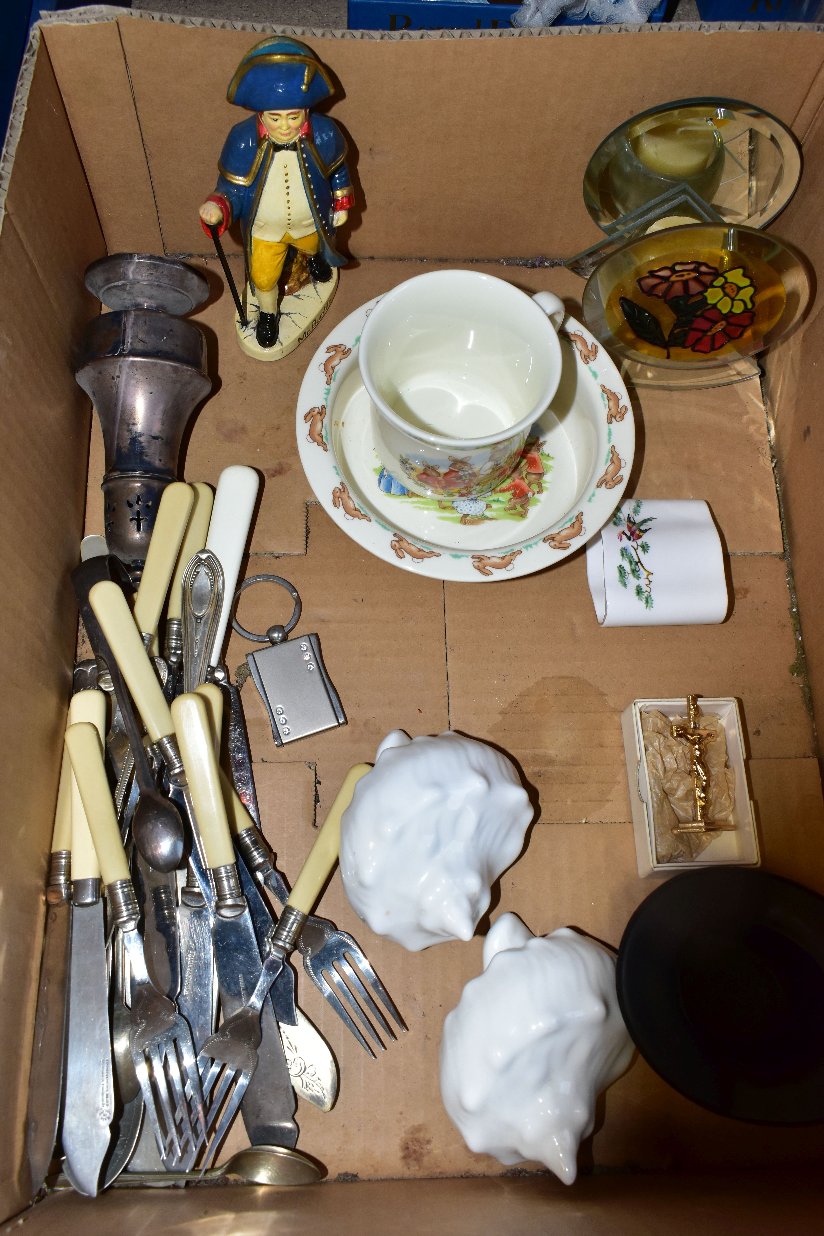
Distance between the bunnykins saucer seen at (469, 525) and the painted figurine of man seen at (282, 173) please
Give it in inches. That's roughly 7.3 inches.
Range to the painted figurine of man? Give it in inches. Approximately 19.3 inches.
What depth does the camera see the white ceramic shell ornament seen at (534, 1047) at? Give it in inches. 17.6 inches, roughly.
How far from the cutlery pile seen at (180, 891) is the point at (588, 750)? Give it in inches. Estimated: 8.4 inches.
